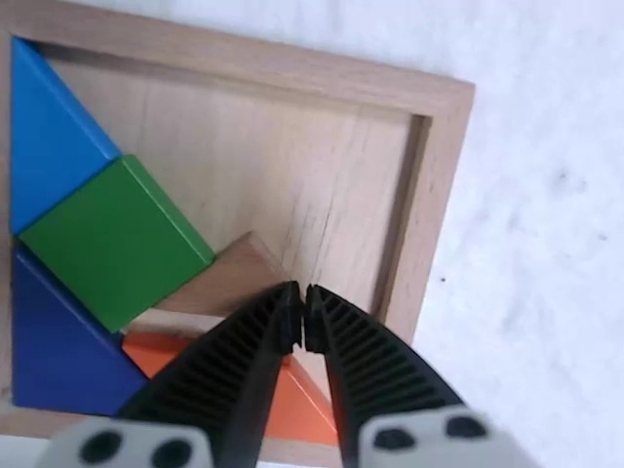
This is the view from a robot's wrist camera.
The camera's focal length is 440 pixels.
Prompt: What's the camera depth reading for point (466, 365) (meters)?
Response: 0.138

Prompt: depth from camera for point (501, 109)
Measure in meters.
Response: 0.119

Prompt: Could you estimate how far point (444, 254) is from the camera (meters)?
Response: 0.128

Prompt: distance camera the wooden tray at pixel (441, 195)
Measure in meters.
Response: 0.117

Prompt: Say the depth of point (304, 370). Measure in meters.
Response: 0.132

Prompt: Depth to point (223, 226), please. Measure in meters.
Response: 0.121

Prompt: Find the depth of point (206, 214). Measure in meters.
Response: 0.120

Prompt: I'm wondering how far point (223, 226) is from the wooden tray at pixel (441, 195). Measure in meters.
Response: 0.060

